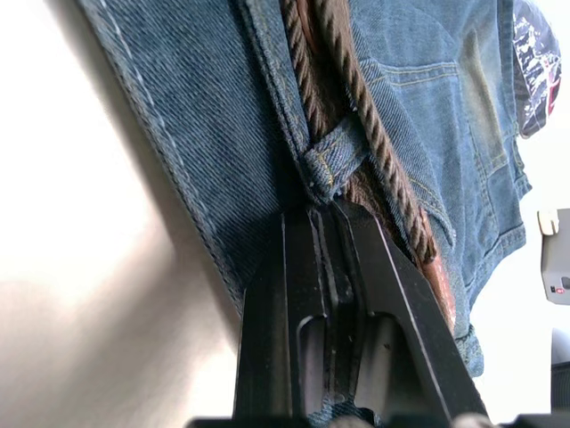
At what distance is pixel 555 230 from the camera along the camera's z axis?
58.2 cm

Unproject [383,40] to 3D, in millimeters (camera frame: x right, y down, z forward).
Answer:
(45, -78, 162)

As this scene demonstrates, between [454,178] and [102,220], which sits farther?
[454,178]

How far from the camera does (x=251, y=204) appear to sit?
89 mm

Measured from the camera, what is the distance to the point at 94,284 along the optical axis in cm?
7.9

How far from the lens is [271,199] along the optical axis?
9.1 centimetres

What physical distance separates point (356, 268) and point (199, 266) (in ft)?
0.163

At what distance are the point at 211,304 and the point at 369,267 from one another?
0.173 ft

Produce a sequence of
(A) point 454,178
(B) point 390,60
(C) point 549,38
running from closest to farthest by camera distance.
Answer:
(B) point 390,60 < (A) point 454,178 < (C) point 549,38

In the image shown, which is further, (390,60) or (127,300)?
(390,60)

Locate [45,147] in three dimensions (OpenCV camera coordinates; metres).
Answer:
(-0.050, -0.013, 0.072)

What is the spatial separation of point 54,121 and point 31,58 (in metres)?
0.013

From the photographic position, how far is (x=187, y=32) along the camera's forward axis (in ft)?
0.266

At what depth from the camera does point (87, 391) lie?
77mm

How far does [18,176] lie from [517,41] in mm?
541

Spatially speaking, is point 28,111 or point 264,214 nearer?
point 28,111

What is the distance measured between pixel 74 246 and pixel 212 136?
0.039 metres

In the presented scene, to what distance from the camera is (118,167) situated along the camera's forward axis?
83mm

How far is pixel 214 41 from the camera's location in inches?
3.32

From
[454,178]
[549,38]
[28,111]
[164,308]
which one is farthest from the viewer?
[549,38]

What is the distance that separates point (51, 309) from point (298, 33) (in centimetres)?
8.6

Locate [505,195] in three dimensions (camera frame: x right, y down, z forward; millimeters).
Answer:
(191, -11, 303)

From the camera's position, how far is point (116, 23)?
71mm
